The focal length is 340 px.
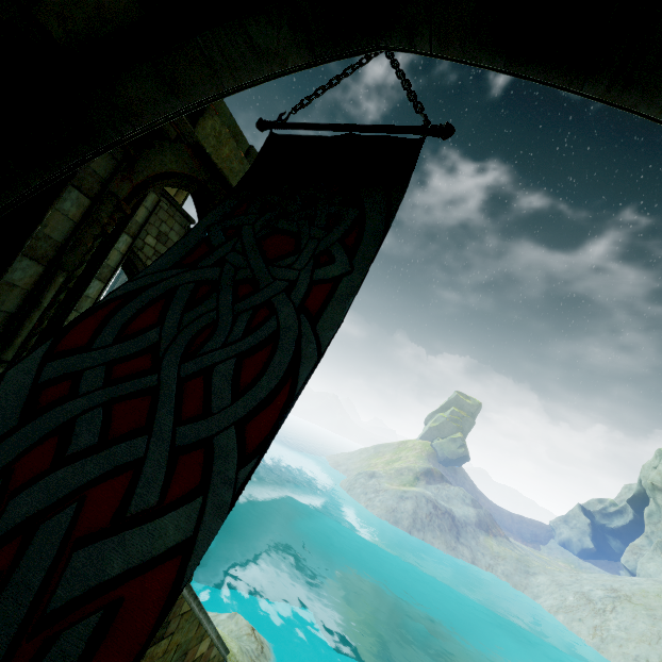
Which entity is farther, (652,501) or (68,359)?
(652,501)

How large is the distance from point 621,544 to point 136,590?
3088 inches

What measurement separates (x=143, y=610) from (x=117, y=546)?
29cm

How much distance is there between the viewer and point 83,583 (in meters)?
1.48

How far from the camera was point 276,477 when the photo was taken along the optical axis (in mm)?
64811

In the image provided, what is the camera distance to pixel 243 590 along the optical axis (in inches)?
1067

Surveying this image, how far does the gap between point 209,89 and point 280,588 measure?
129 feet

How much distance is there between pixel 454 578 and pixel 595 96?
44.2m

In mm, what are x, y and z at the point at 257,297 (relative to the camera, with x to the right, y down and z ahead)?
(-539, -243, 2472)

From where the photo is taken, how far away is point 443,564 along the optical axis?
37.3 m

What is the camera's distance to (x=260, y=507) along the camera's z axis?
4633cm

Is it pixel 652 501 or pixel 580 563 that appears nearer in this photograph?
pixel 652 501

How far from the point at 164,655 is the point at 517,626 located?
40.4 metres

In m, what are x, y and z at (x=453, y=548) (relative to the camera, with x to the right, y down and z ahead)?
(14.49, 25.70, 40.48)

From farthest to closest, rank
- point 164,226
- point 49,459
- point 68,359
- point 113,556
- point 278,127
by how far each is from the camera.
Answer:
point 164,226 → point 278,127 → point 68,359 → point 49,459 → point 113,556

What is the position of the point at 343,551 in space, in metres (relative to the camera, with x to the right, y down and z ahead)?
(1.30, 23.79, 36.81)

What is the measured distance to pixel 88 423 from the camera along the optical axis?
1.90 m

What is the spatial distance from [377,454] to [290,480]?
1977 cm

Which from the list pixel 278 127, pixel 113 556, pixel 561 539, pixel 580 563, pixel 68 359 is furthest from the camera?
pixel 561 539

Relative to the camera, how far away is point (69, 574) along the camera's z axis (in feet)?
4.91

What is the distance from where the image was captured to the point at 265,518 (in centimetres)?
4406

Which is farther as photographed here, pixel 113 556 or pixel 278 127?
pixel 278 127

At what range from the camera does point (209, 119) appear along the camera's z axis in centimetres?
645
